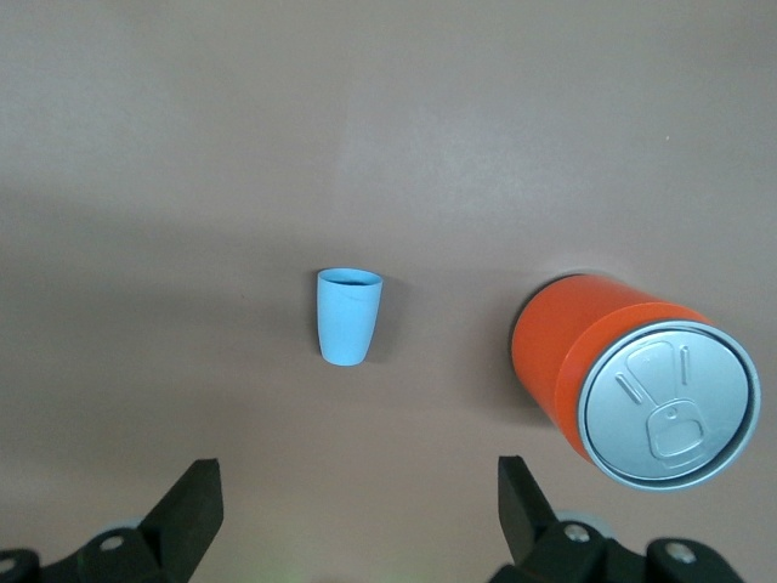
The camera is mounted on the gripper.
Grasp planning: width of the cup at <349, 316> in cm?
Answer:
Somewhere near 7.1cm.
Along its longest axis, how long is the cup at <349, 316> in cm?
Answer:
Around 12.2cm, longest side.
What depth does the camera see the can at <631, 378> at in cm?
Answer:
It's 41.1cm away.
The can at <631, 378> from the cup at <349, 316>, distance in cm?
Answer:
approx 29.4cm
